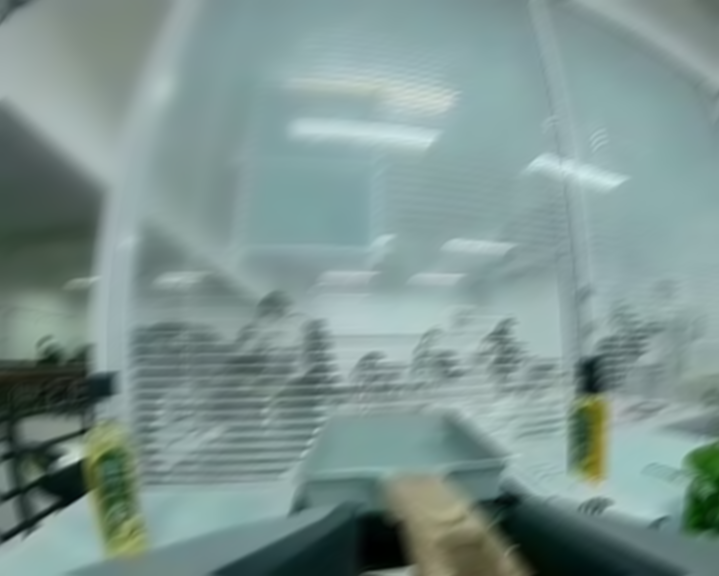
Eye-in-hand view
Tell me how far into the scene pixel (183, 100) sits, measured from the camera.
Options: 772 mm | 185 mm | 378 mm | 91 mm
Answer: 772 mm
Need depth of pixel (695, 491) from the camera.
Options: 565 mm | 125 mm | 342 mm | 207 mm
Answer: 207 mm
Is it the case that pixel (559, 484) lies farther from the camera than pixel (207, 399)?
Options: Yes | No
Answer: No
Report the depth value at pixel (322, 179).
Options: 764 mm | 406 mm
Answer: 764 mm
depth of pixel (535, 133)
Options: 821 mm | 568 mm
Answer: 821 mm
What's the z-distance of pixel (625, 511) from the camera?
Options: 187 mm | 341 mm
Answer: 187 mm
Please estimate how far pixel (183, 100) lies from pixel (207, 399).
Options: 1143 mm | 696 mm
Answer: 696 mm
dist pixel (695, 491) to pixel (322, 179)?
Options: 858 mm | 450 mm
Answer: 858 mm
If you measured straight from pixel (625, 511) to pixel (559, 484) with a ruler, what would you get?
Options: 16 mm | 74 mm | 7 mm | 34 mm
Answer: 74 mm
